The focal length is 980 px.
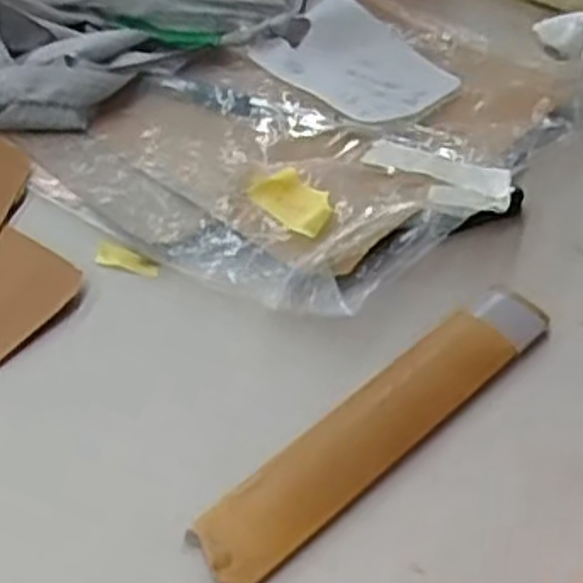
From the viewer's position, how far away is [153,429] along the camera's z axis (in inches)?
14.24

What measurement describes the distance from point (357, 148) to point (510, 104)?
0.274 feet

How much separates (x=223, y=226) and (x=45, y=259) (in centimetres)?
7.9

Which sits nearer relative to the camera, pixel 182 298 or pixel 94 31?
pixel 182 298

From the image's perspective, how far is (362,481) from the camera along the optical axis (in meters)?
0.352

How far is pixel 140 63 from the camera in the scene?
499 millimetres

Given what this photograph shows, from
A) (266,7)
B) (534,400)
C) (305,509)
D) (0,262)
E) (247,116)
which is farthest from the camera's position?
(266,7)

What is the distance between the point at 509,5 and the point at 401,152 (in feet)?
0.597

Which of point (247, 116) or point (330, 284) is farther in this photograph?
point (247, 116)

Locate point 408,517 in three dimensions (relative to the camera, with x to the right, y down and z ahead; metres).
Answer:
(0.040, 0.077, 0.346)

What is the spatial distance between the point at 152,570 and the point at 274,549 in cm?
4.1

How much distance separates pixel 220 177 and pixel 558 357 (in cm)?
16.5

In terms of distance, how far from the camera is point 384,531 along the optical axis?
1.120ft

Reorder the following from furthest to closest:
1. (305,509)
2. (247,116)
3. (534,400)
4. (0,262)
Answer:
1. (247,116)
2. (0,262)
3. (534,400)
4. (305,509)

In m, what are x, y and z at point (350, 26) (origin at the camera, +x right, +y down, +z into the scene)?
(0.032, -0.143, 0.520)

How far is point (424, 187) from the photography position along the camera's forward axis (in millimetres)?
430

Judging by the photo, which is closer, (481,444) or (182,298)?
(481,444)

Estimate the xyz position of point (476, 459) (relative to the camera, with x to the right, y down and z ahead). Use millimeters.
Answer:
(67, 60, 363)

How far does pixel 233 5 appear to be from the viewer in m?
0.531

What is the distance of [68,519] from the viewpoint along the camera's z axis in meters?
0.335

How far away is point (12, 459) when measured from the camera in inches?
13.72

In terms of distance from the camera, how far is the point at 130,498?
342mm

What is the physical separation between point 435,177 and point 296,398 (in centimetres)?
13.1
